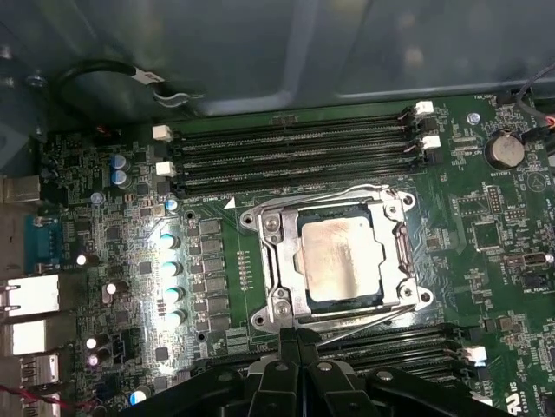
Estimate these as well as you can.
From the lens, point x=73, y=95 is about 6 inches away.
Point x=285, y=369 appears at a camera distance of 4 inches.
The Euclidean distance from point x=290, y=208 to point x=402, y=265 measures 3 inches.
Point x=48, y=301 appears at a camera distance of 6 inches.
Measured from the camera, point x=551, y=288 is 8 inches away.
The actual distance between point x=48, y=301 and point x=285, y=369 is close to 5 inches.
